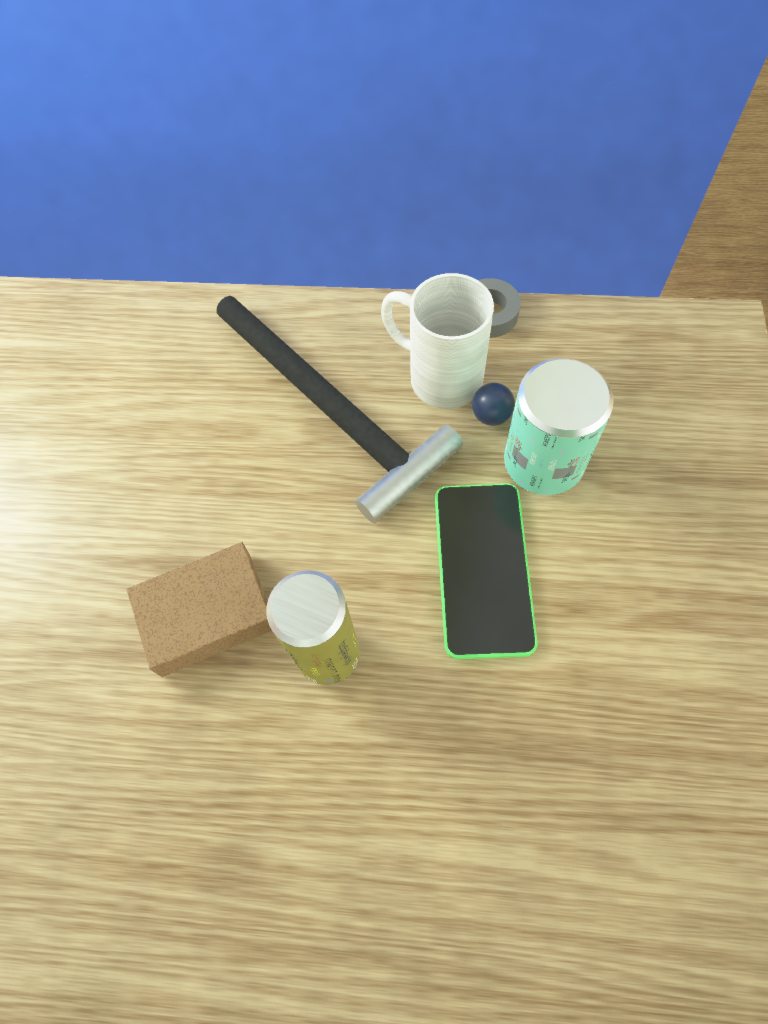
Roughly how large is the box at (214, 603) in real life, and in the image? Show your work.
True size ≈ 10.4 cm
Endpoints: (140, 634), (261, 585)
Size in the image = √((261 − 140)² + (634 − 585)²) = 131 px
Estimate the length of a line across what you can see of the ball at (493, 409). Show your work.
True size ≈ 3.8 cm
Endpoints: (493, 383), (493, 425)
Size in the image = 425 − 383 = 42 px
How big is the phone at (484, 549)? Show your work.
True size ≈ 15.5 cm
Endpoints: (480, 485), (491, 657)
Size in the image = √((491 − 480)² + (657 − 485)²) = 172 px
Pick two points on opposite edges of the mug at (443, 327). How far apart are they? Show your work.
True size ≈ 12.0 cm
Endpoints: (426, 280), (471, 400)
Size in the image = √((471 − 426)² + (400 − 280)²) = 128 px
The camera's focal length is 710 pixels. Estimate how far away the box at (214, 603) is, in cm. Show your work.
Distance from the camera = focal length × true size ÷ size in the image = 710 × 10.4 ÷ 131 = 56.4 cm
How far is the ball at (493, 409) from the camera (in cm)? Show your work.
Distance from the camera = focal length × true size ÷ size in the image = 710 × 3.8 ÷ 42 = 64.2 cm
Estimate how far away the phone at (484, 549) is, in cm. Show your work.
Distance from the camera = focal length × true size ÷ size in the image = 710 × 15.5 ÷ 172 = 64.0 cm
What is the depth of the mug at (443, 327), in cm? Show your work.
Distance from the camera = focal length × true size ÷ size in the image = 710 × 12.0 ÷ 128 = 66.6 cm
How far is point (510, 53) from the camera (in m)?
0.79
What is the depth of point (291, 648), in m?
0.47
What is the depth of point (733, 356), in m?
0.70
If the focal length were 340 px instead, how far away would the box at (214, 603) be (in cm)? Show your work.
Distance from the camera = focal length × true size ÷ size in the image = 340 × 10.4 ÷ 131 = 27.0 cm
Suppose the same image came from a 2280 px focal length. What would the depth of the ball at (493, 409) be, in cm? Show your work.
Distance from the camera = focal length × true size ÷ size in the image = 2280 × 3.8 ÷ 42 = 206.3 cm
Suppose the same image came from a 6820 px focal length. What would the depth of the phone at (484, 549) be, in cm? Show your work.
Distance from the camera = focal length × true size ÷ size in the image = 6820 × 15.5 ÷ 172 = 614.6 cm
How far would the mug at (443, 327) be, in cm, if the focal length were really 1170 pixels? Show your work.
Distance from the camera = focal length × true size ÷ size in the image = 1170 × 12.0 ÷ 128 = 109.7 cm
